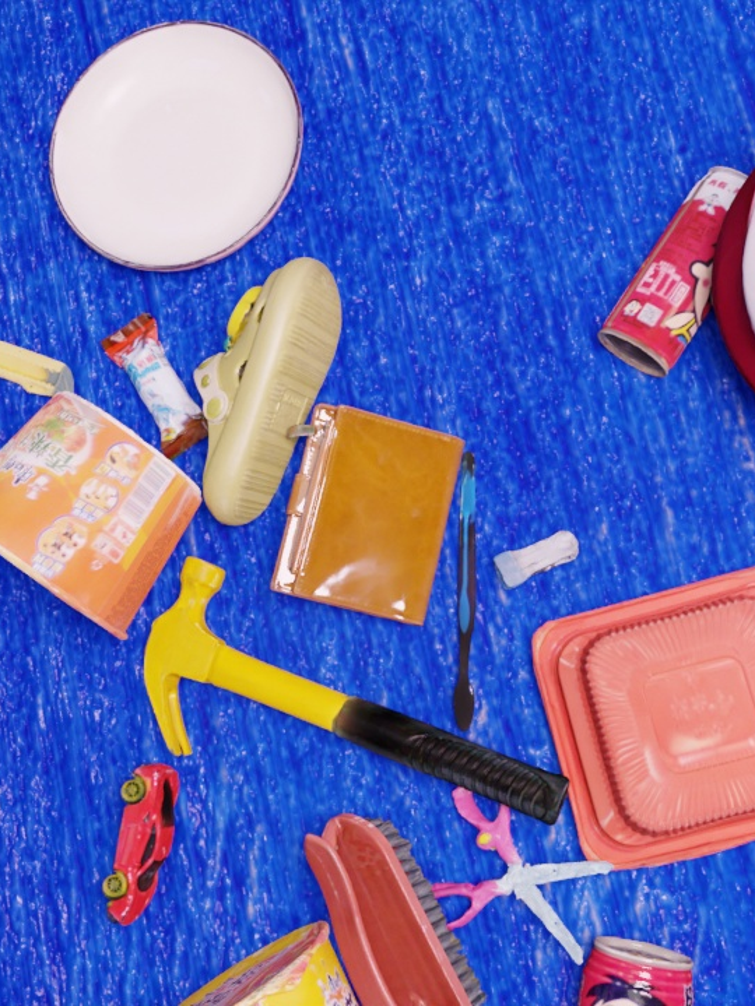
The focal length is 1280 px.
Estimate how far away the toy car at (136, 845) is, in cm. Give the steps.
Edge pixels: (156, 763), (126, 925)
Physical size ≈ 10.9 cm
Apparent size = √((156 - 126)² + (925 - 763)²) = 165 px
Distance = focal length × physical size / apparent size = 1280 × 10.9 / 165 = 84.6 cm
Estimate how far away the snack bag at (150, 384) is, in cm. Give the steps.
Edge pixels: (123, 326), (191, 445)
Physical size ≈ 9.9 cm
Apparent size = √((191 - 123)² + (445 - 326)²) = 137 px
Distance = focal length × physical size / apparent size = 1280 × 9.9 / 137 = 92.5 cm
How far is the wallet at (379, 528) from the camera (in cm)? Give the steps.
Edge pixels: (390, 418), (345, 608)
Physical size ≈ 13.0 cm
Apparent size = √((390 - 345)² + (608 - 418)²) = 195 px
Distance = focal length × physical size / apparent size = 1280 × 13.0 / 195 = 85.3 cm
